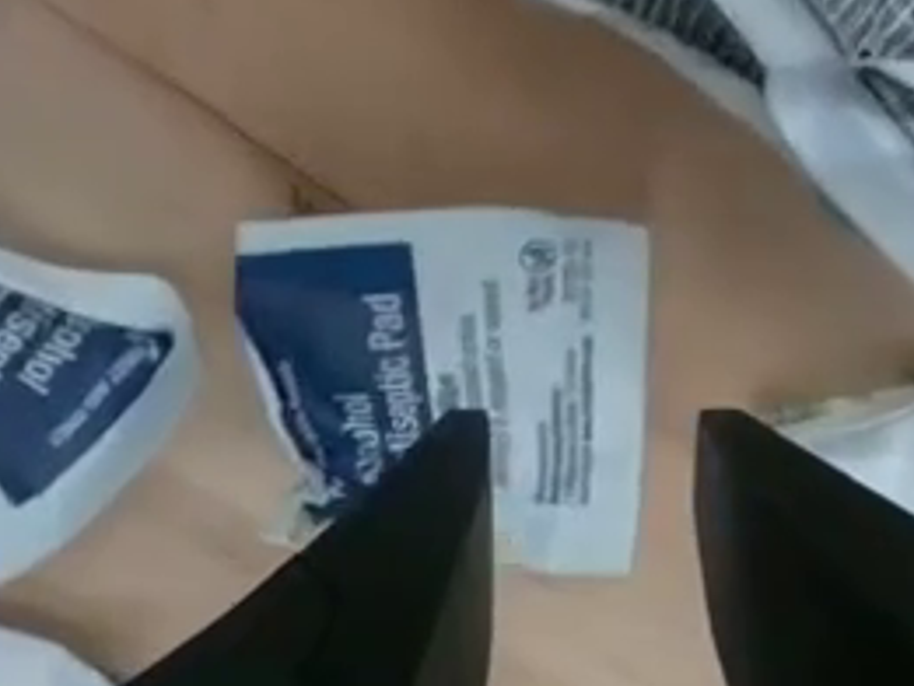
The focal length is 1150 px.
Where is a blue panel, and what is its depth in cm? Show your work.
Location: (334, 334)
Opposite edges: (275, 386), (424, 364)
Size in the image = sqrt((424 - 275)^2 + (386 - 364)^2) = 151 px
True size: about 1.6 cm
Depth = focal length * true size / size in the image = 1150 * 1.6 / 151 = 12.2 cm
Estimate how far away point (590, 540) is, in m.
0.13
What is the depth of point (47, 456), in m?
0.14
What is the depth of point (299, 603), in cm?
6.8
